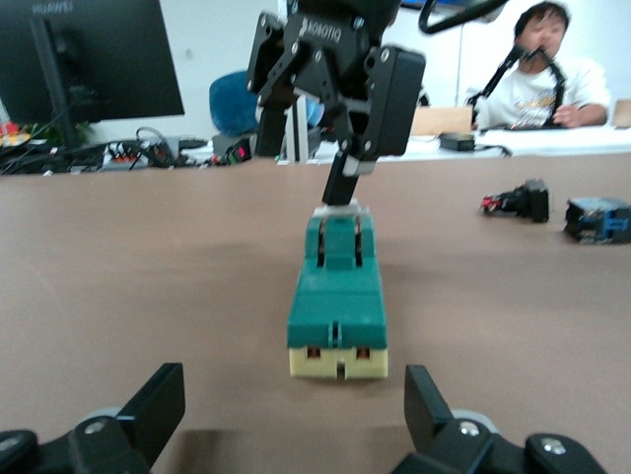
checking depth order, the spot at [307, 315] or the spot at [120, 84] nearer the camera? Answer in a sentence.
Of the two, the spot at [307, 315] and the spot at [120, 84], the one nearest the camera is the spot at [307, 315].
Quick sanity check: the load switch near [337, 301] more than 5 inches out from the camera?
yes
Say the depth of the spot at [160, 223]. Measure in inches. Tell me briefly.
The spot at [160, 223] is at a depth of 16.4 inches.
